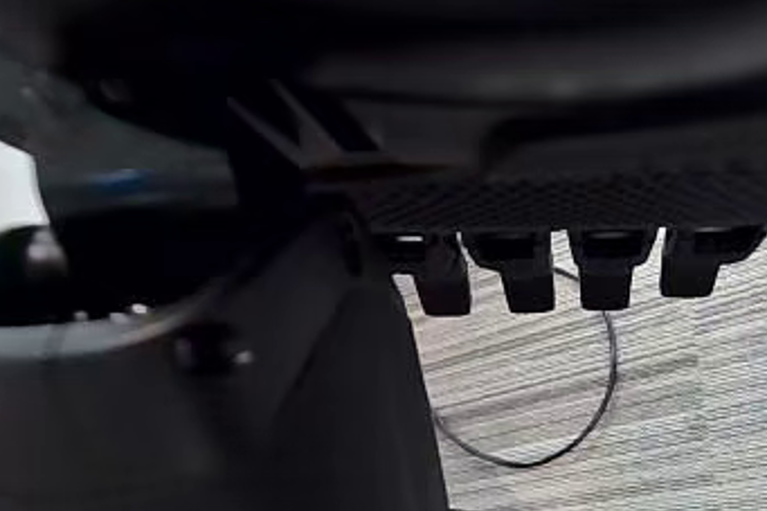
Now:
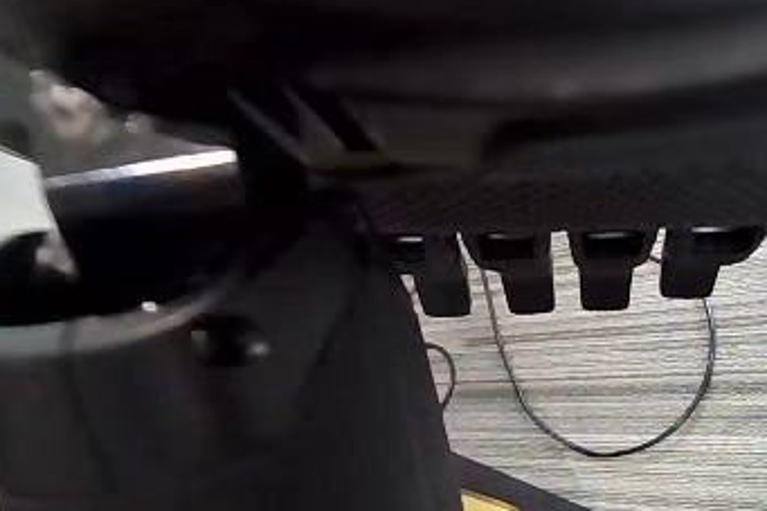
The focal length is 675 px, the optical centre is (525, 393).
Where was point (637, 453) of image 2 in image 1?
[564, 455]
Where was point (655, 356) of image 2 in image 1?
[562, 358]
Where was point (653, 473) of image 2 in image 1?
[583, 472]
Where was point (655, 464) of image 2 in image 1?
[583, 462]
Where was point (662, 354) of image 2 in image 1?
[568, 355]
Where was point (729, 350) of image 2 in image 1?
[629, 337]
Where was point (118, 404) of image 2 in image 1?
on the gripper
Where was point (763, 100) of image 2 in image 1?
on the gripper
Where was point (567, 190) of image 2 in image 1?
on the gripper
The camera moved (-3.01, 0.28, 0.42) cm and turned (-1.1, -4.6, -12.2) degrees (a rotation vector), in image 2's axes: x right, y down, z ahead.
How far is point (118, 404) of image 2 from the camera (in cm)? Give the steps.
Match in image 1: it moves with the camera, so can't triangulate
Depth by eye ≈ 4.0 cm
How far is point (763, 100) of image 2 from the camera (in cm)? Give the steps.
Match in image 1: it moves with the camera, so can't triangulate
Depth by eye ≈ 4.9 cm
